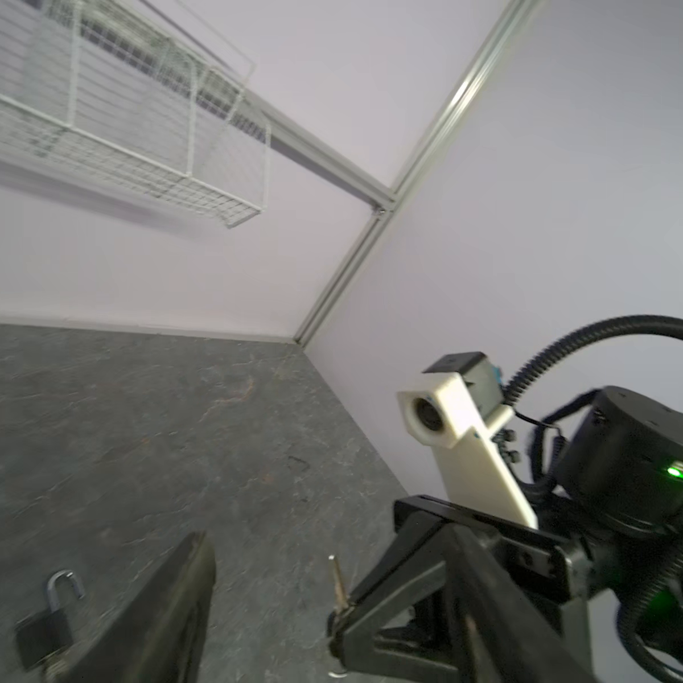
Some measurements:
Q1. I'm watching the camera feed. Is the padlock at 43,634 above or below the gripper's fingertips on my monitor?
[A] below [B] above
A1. [A]

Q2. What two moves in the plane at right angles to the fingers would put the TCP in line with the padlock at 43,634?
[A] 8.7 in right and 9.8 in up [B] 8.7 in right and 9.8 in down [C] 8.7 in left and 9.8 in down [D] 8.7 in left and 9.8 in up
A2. [C]

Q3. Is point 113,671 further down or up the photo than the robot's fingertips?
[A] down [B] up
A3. [A]

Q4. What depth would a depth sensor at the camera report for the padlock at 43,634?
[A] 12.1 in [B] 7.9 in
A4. [A]

